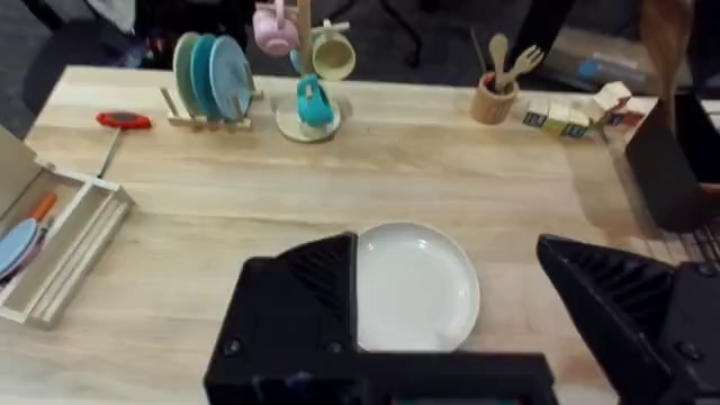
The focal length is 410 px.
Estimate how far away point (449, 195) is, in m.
0.586
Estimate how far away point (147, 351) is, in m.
0.465
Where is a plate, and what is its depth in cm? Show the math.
Pixel: (228, 61)
Edges: (224, 36), (234, 120)
Span in pixels = √((234 - 224)² + (120 - 36)²) = 85 px
Real span ≈ 11.7 cm
Depth = focal length · real span / span in pixels = 410 · 11.7 / 85 = 56.4 cm
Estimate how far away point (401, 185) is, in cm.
59.3
